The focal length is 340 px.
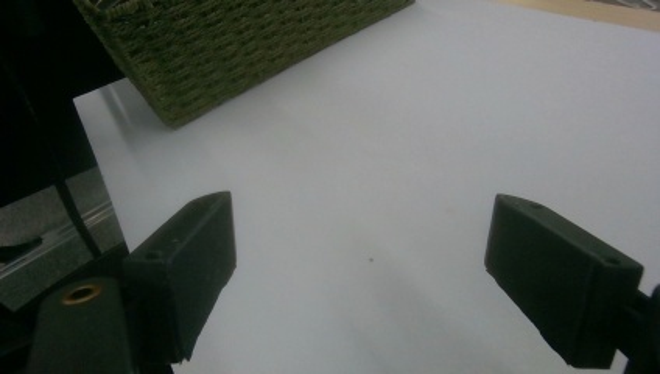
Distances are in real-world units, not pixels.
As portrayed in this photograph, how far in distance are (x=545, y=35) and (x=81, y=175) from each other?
1560 mm

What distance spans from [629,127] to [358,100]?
0.216 m

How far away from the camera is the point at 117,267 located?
343 mm

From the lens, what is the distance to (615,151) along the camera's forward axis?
237 mm

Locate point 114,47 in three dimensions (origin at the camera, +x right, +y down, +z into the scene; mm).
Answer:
(-200, -129, 312)

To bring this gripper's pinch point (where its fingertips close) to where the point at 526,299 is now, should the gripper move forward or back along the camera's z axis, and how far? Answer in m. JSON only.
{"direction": "back", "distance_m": 0.028}

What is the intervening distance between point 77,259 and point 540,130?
4.236ft

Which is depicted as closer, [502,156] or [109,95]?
[502,156]

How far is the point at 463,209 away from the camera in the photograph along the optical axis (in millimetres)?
229

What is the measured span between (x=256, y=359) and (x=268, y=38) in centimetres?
31.8

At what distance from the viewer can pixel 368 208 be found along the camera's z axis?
24.4 cm

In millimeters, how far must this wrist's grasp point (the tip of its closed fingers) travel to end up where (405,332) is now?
106

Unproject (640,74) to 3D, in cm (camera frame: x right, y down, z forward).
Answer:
(26.6, -9.6, 28.9)

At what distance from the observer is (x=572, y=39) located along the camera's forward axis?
0.344m

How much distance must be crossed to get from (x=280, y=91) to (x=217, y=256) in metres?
0.313

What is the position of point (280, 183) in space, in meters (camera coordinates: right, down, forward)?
(-0.040, -0.003, 0.276)

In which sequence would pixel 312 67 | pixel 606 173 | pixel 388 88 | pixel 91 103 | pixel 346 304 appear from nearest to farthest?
pixel 346 304
pixel 606 173
pixel 388 88
pixel 312 67
pixel 91 103

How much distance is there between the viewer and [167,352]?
6.6cm

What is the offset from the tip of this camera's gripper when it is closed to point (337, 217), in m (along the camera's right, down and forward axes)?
(-0.004, 0.015, 0.131)

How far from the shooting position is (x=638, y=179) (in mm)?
219

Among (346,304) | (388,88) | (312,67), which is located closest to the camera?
(346,304)

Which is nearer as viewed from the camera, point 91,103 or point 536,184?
point 536,184

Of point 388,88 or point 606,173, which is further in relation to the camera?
point 388,88

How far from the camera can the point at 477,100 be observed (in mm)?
304

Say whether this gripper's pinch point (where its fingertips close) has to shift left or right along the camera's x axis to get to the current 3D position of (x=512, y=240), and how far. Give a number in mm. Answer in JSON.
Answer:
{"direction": "right", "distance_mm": 39}

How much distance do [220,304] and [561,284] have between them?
0.192 meters

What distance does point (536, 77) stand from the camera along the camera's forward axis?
1.026 feet
